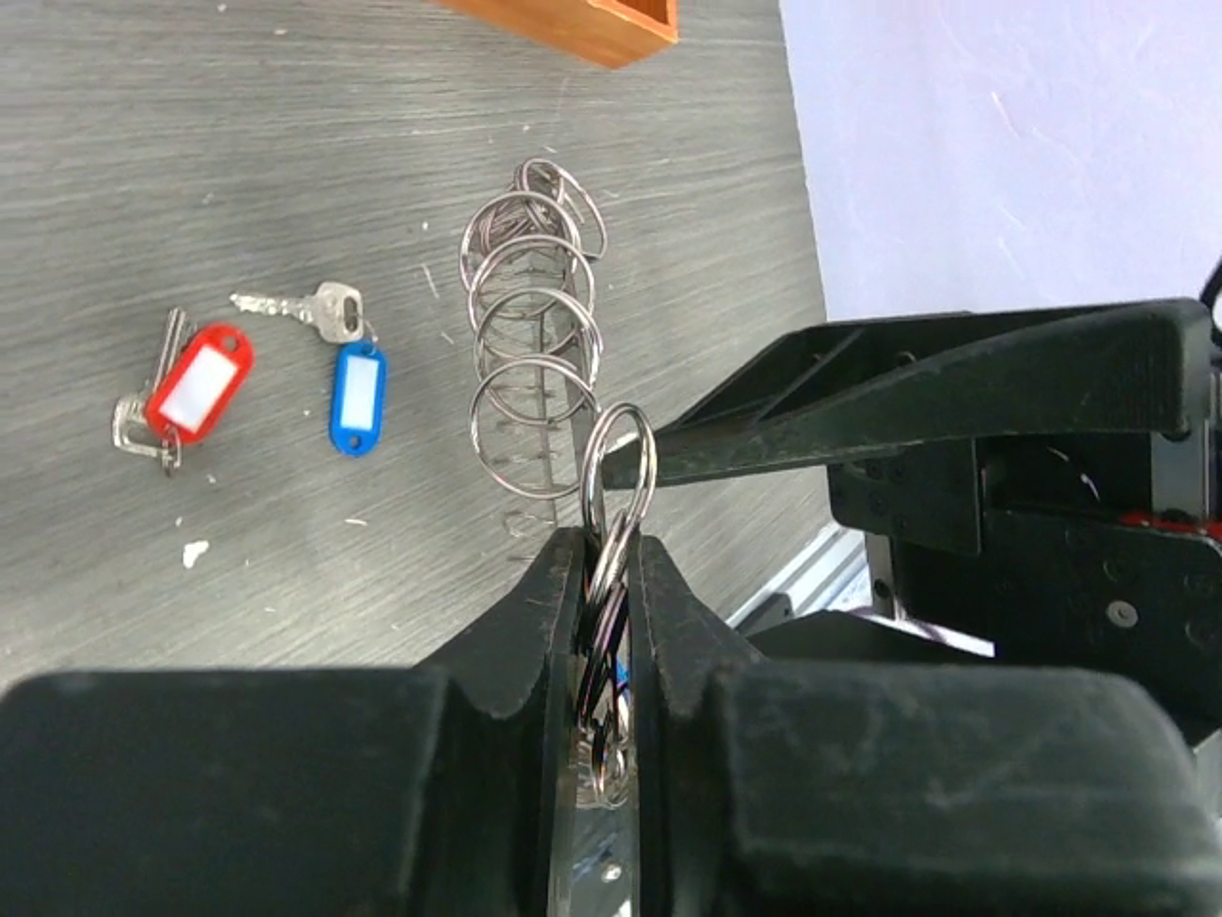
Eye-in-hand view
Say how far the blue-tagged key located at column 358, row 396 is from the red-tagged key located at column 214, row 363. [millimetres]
They're about 57 mm apart.
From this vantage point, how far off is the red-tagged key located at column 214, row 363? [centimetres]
Estimated at 27.2 cm.
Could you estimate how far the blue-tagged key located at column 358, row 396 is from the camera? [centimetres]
Approximately 31.4 cm.
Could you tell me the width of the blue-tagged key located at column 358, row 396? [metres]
Around 0.020 m, I'd say.
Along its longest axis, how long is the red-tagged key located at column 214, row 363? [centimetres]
Roughly 4.7 cm.
